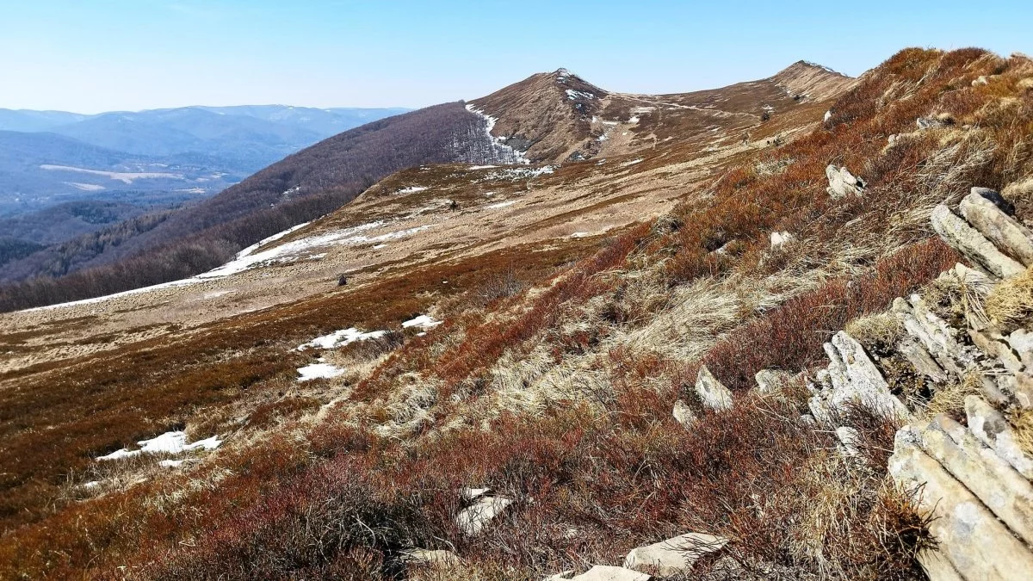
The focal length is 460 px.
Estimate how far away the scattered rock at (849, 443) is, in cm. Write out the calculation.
Endpoints: (847, 426), (847, 455)
True size ≈ 25.1 cm
Size in pixels = 455 − 426 = 29 px
Distance = focal length × true size ÷ size in pixels = 460 × 25.1 ÷ 29 = 398.1 cm
